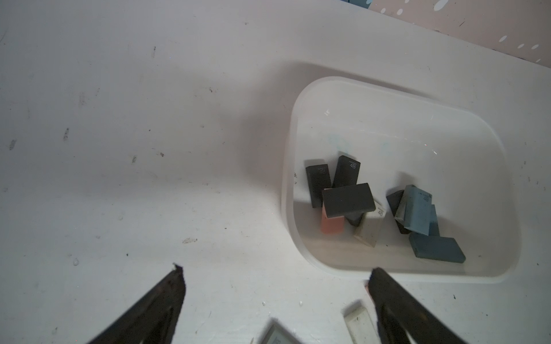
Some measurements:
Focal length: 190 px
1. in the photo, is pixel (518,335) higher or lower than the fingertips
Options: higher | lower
lower
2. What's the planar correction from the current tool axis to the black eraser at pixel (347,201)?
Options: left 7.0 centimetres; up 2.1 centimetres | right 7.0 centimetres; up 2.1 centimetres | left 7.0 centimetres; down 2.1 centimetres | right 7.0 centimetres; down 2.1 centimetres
right 7.0 centimetres; down 2.1 centimetres
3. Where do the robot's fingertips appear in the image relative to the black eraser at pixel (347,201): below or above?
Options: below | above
below
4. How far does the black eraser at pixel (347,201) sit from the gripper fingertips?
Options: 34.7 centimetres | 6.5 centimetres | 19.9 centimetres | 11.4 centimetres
11.4 centimetres
